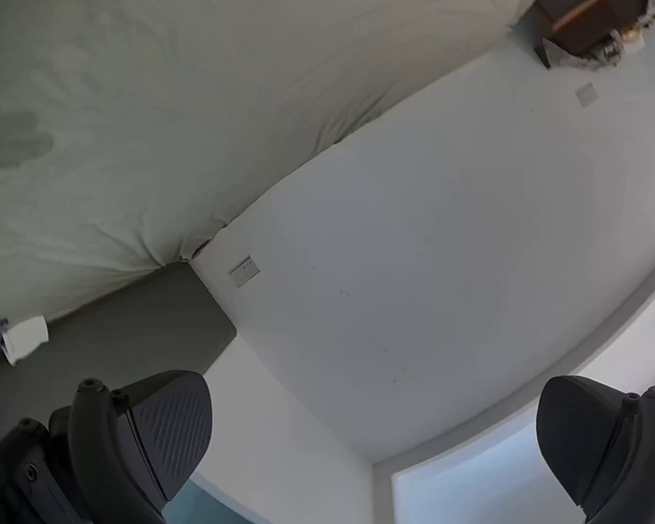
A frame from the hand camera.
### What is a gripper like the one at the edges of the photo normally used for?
Grasping and holding objects.

### I'm trying to tell which is farther from the camera, the spot at (310, 116) or the spot at (166, 86).
The spot at (310, 116)

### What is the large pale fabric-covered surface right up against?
The white wall.

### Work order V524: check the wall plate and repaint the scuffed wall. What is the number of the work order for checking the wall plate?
The work order number is V524.

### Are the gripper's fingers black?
Yes, they are black.

### What's the range from the camera to the spot at (456, 15)? Use cm.
54 centimetres

### Is the bed seen at (153, 80) further away from the camera than the spot at (374, 149)? Return a boolean.
False

### Length of the straight line joining the bed seen at (153, 80) and the spot at (166, 86)? Use cm.
3 centimetres

